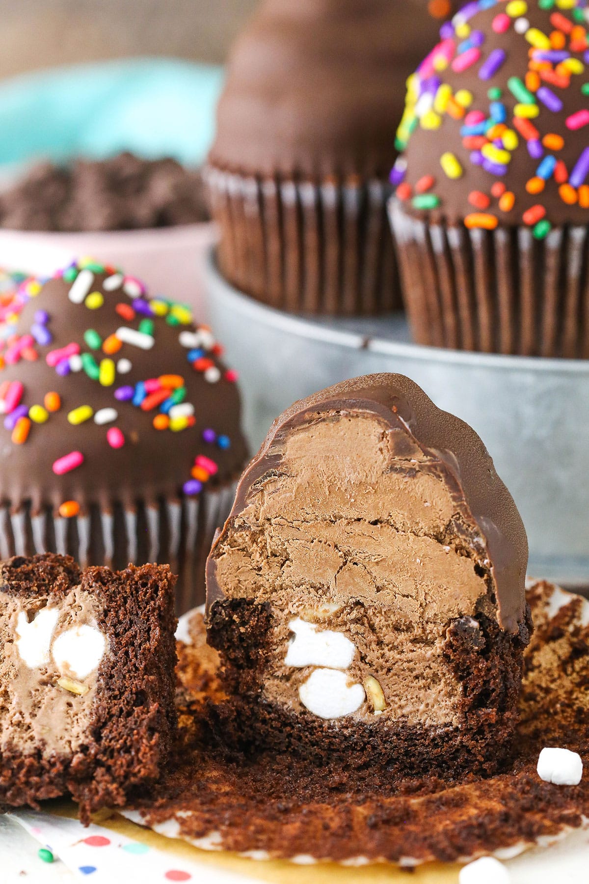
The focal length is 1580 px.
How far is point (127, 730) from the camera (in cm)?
32.1
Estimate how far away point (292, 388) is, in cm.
44.4
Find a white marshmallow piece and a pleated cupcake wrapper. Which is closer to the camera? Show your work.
White marshmallow piece: at (318, 647), depth ≈ 33.3 cm
Pleated cupcake wrapper: at (307, 242), depth ≈ 47.7 cm
Depths: 33.3 < 47.7
Closer: white marshmallow piece
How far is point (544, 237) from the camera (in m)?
0.397
